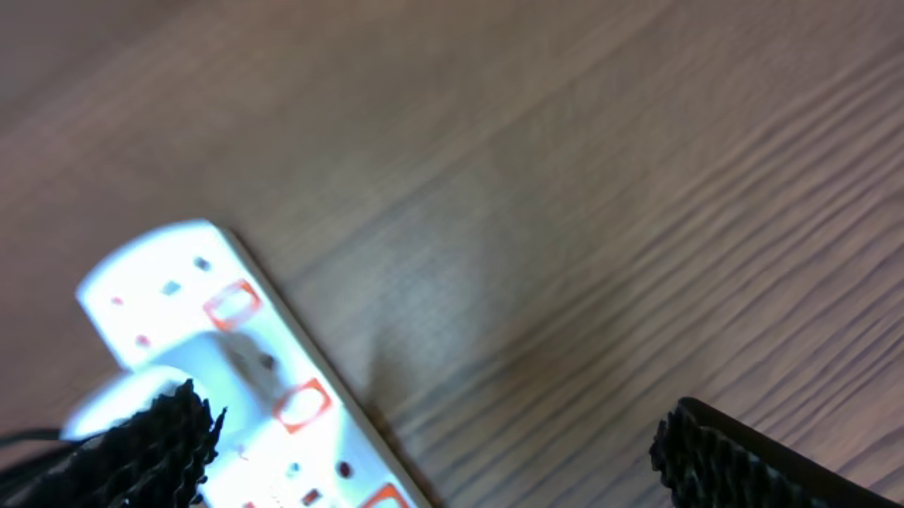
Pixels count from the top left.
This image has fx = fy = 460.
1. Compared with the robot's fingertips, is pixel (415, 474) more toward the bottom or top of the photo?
Bottom.
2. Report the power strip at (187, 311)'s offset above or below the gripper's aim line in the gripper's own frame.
35 millimetres down.
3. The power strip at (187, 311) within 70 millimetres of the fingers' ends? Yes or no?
No.
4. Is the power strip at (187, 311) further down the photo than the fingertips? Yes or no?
No.
